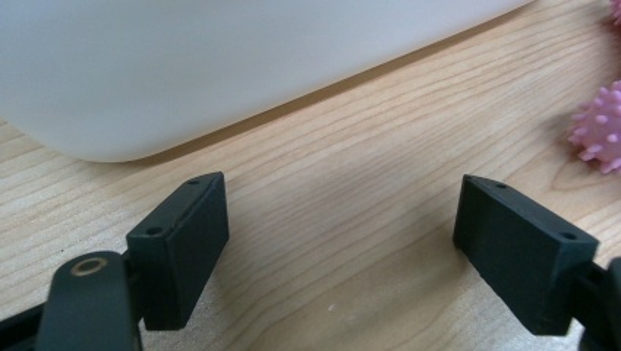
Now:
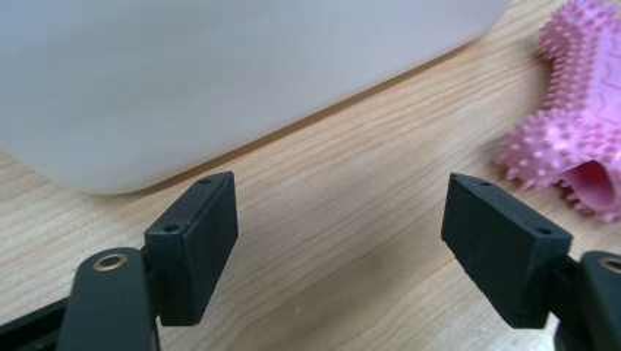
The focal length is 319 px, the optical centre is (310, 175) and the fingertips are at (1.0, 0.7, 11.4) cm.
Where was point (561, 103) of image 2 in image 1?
out of view
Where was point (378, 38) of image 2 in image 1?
out of view
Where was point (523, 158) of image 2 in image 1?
[612, 132]
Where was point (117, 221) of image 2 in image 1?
[116, 195]
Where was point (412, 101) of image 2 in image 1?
[460, 70]
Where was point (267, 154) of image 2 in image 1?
[292, 123]
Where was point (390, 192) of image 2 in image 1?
[439, 171]
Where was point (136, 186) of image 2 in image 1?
[138, 154]
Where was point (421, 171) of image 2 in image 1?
[474, 149]
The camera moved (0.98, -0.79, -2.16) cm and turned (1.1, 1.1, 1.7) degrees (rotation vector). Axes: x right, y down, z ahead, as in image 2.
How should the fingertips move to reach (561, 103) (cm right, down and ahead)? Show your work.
In image 1: out of view, so can't triangulate
Depth by eye ≈ 13.7 cm
Right of the camera ≈ 10.9 cm
Down from the camera ≈ -3.2 cm
Offset = (right, down, depth) − fingertips = (10.9, -3.2, 13.7) − (1.0, 0.7, 11.4) = (9.9, -3.9, 2.3) cm
Between the fingers? no
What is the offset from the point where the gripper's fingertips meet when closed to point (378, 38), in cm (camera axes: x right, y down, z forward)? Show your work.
In image 1: out of view, so can't triangulate
Depth by eye ≈ 12.9 cm
Right of the camera = (x − centre x) × depth ÷ focal length = (378 − 310) × 12.9 ÷ 319 = 2.7 cm
Down from the camera = (y − centre y) × depth ÷ focal length = (38 − 175) × 12.9 ÷ 319 = -5.5 cm
Offset = (right, down, depth) − fingertips = (2.7, -5.5, 12.9) − (1.0, 0.7, 11.4) = (1.7, -6.2, 1.5) cm
Between the fingers? no
